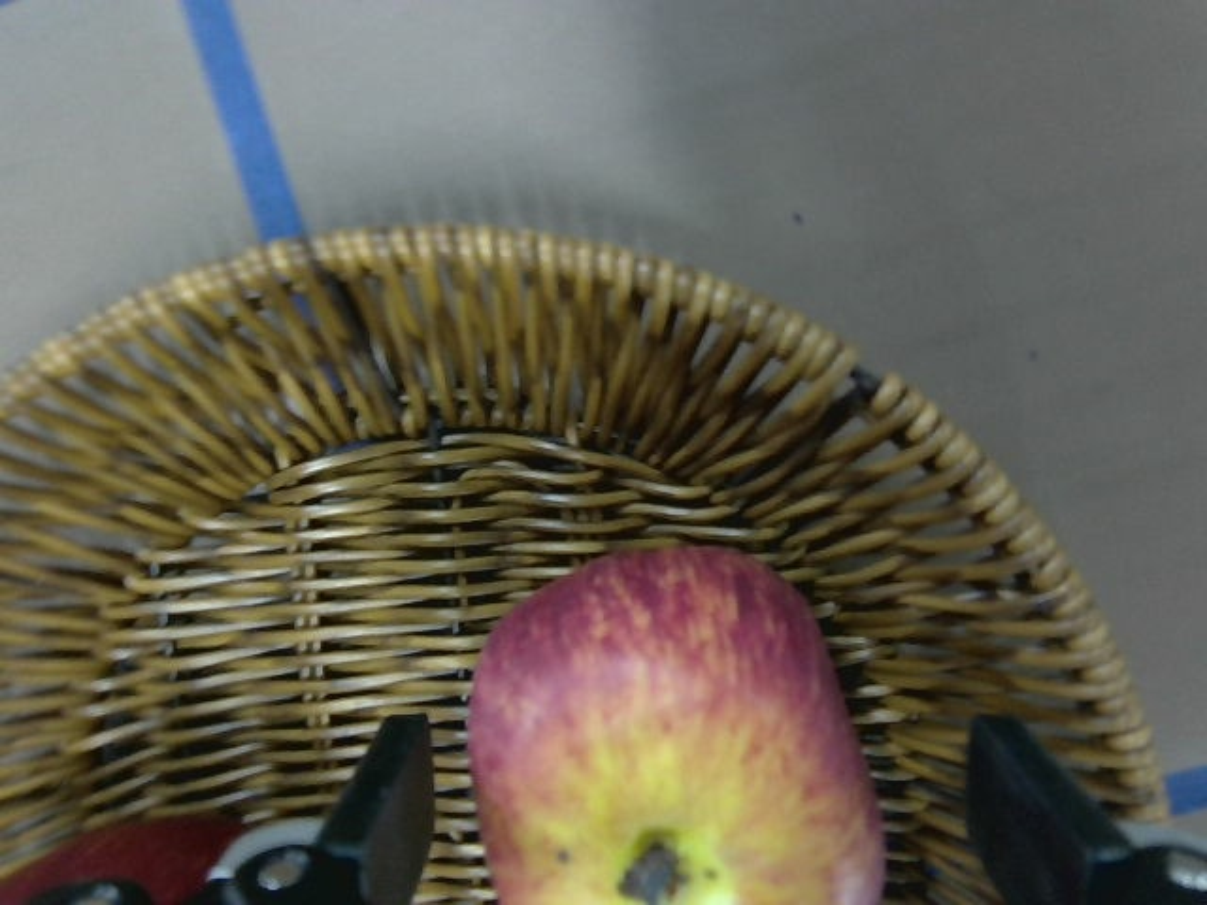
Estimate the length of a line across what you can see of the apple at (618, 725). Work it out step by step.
Actual size ~ 6.4 cm
Edge pixels: (468, 725), (851, 725)
Size in pixels = 851 - 468 = 383 px
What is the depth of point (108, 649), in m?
0.191
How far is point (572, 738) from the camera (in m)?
0.135
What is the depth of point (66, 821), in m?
0.193
